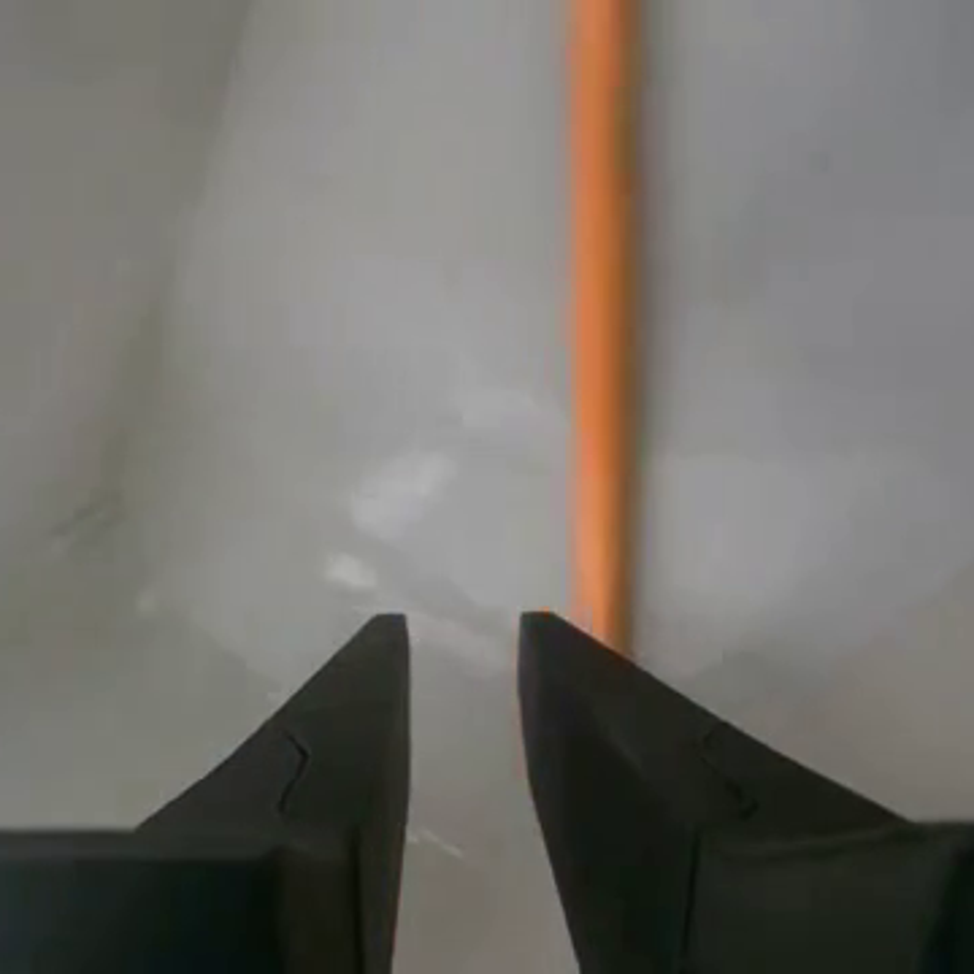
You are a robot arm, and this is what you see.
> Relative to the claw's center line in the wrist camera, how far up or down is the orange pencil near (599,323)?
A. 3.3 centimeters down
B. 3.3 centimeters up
B
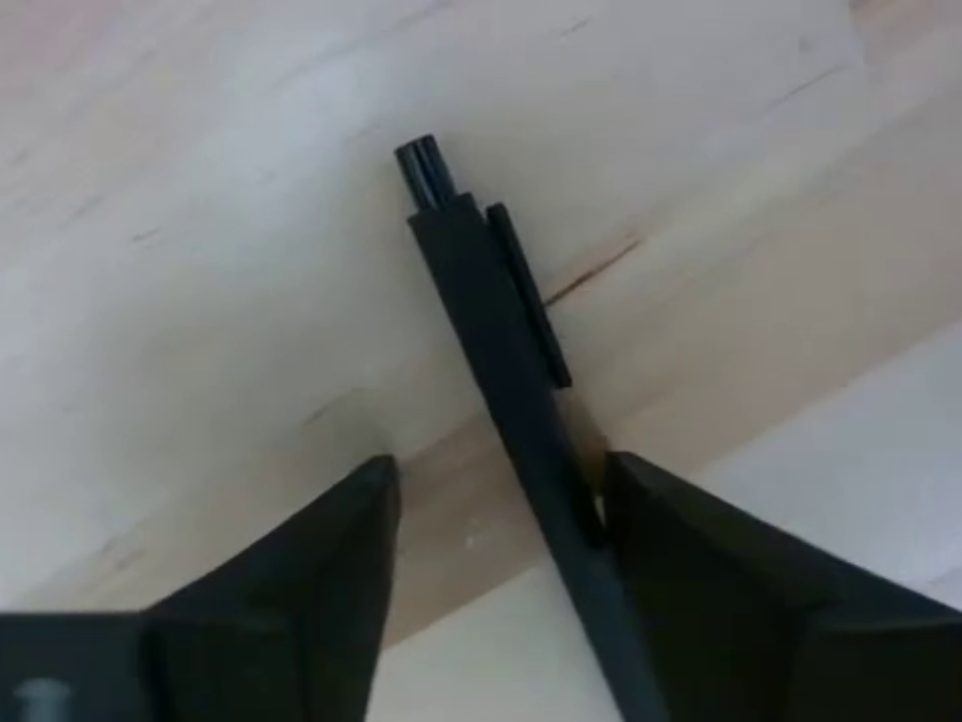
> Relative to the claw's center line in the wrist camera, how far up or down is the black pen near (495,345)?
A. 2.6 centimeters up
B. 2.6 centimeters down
A
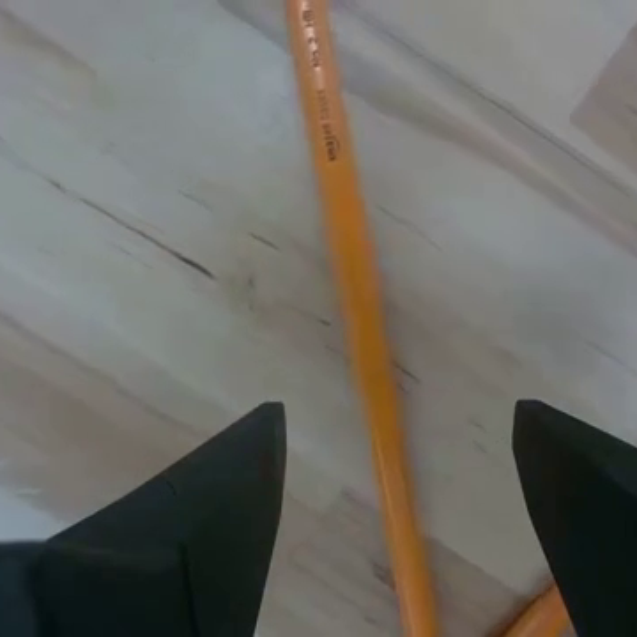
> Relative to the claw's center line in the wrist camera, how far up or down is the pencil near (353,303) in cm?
1.7 centimeters up.
